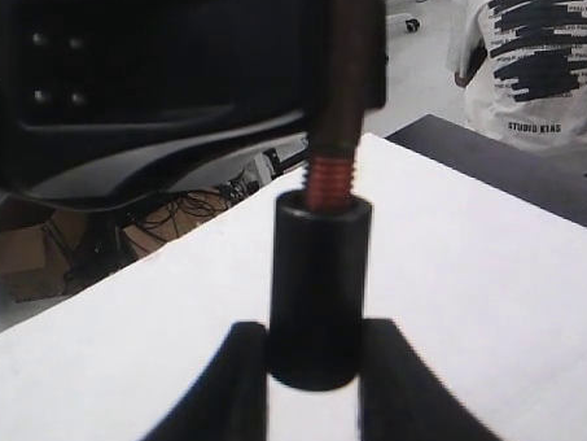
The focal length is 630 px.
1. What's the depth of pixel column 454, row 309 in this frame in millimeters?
Approximately 510 mm
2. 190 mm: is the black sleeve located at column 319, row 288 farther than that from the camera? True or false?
False
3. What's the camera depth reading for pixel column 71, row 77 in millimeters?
Approximately 133 mm
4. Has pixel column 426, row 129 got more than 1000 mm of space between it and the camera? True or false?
False
